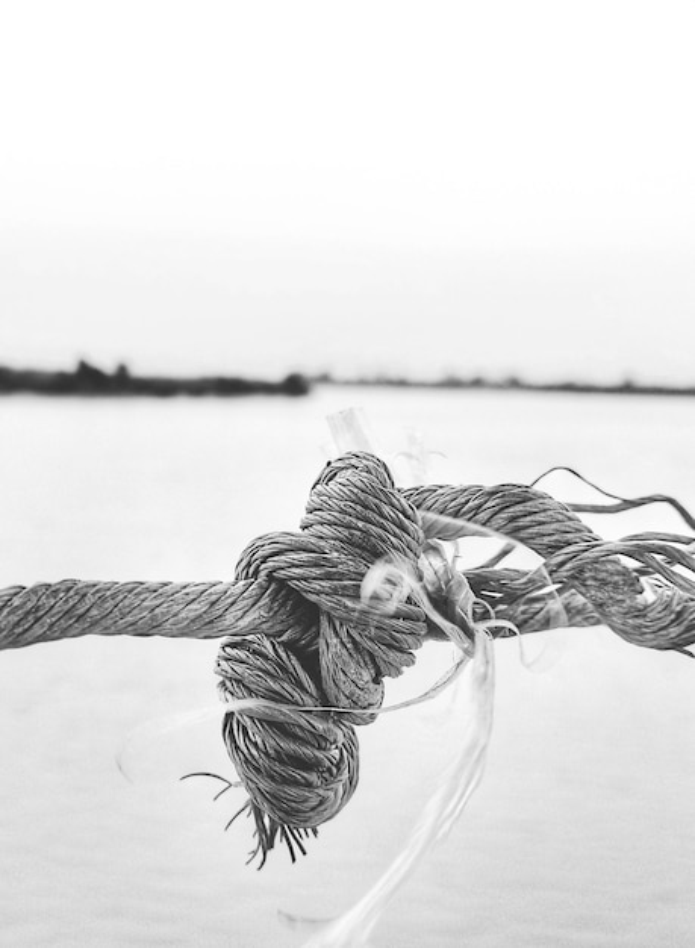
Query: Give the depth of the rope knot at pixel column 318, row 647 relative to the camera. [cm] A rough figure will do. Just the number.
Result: 49
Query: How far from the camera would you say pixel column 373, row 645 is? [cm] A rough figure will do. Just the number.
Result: 47
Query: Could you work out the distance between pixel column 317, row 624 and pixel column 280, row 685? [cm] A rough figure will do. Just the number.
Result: 2
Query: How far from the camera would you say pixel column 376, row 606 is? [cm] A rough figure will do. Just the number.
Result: 47
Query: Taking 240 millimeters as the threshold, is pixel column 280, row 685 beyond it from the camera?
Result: yes
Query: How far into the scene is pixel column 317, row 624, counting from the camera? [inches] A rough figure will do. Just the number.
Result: 19
